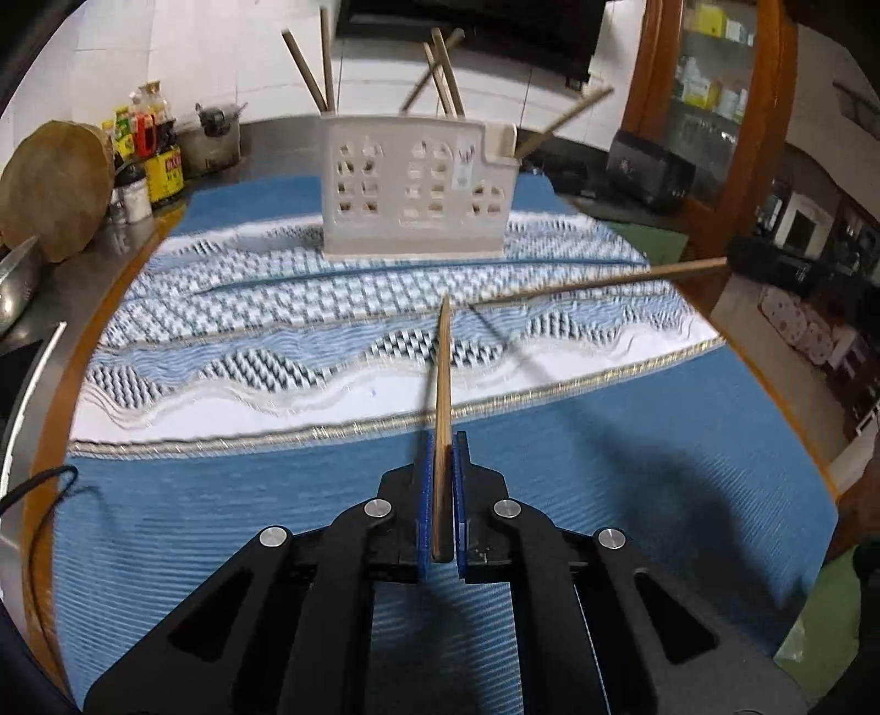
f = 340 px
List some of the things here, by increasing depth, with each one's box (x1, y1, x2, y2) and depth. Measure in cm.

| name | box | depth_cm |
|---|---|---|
| blue patterned tablecloth | [53, 176, 836, 713] | 20.2 |
| white plastic basket | [322, 116, 520, 256] | 27.8 |
| black toaster | [606, 130, 696, 212] | 87.3 |

